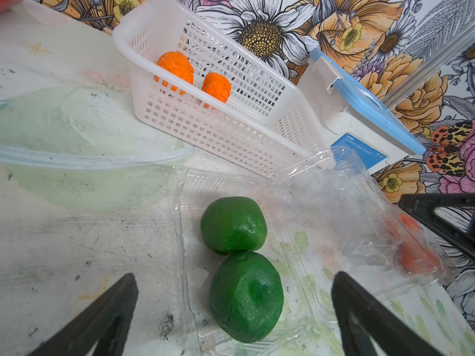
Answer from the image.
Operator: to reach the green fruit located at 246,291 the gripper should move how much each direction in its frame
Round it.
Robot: Getting the fingertips onto the green fruit located at 246,291 requires moving 1 cm right, 9 cm down and 6 cm forward.
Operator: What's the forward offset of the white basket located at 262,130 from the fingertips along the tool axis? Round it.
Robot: Measured along the approach axis, the fingertips are short of the white basket by 19 cm.
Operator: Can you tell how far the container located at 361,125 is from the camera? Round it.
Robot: The container located at 361,125 is at a depth of 42 cm.
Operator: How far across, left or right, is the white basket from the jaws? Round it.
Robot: Lining my fingers up with the white basket takes a sideways move of 3 cm right.
